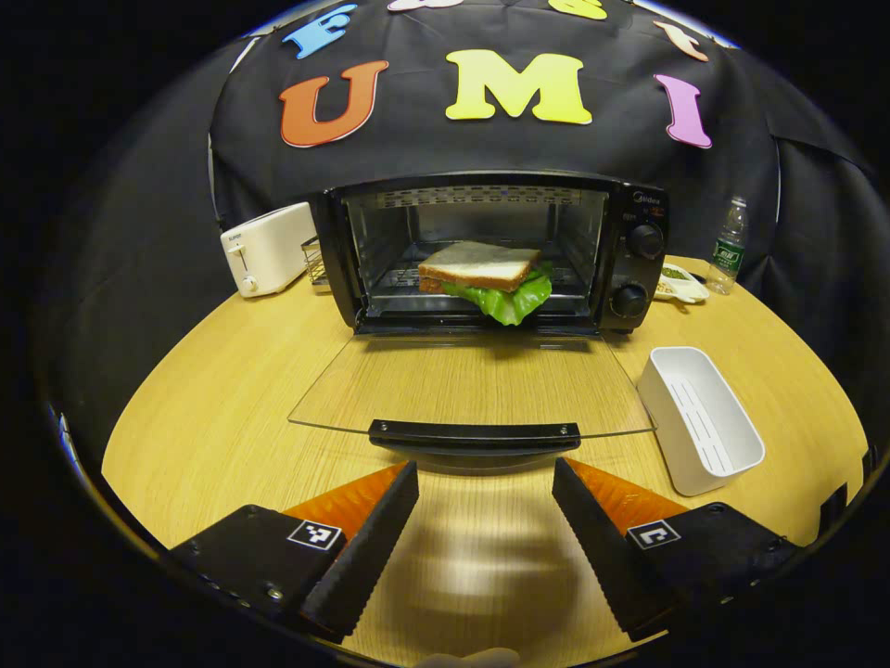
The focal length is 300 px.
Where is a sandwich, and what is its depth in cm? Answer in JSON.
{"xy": [490, 275], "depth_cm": 26.0}
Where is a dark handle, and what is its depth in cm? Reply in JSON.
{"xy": [425, 437], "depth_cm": 17.7}
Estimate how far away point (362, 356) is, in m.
0.30
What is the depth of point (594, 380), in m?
0.26
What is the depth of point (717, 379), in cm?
18.9
